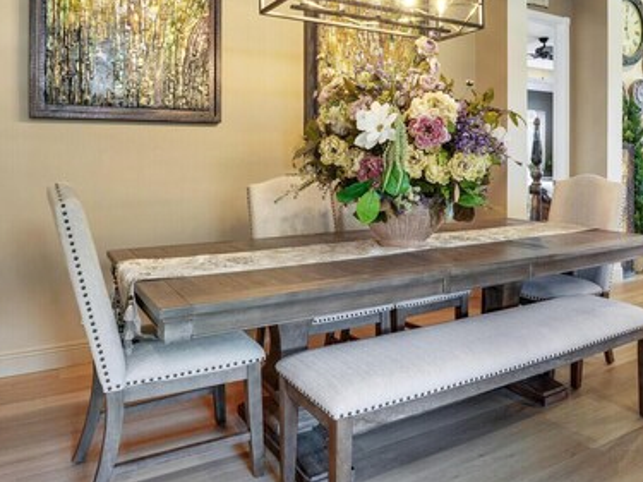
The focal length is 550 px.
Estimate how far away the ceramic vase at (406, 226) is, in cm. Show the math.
Endpoints: (371, 234), (443, 212)
Physical size ≈ 30.6 cm
Apparent size = √((443 − 371)² + (234 − 212)²) = 75 px
Distance = focal length × physical size ÷ apparent size = 550 × 30.6 ÷ 75 = 224.4 cm
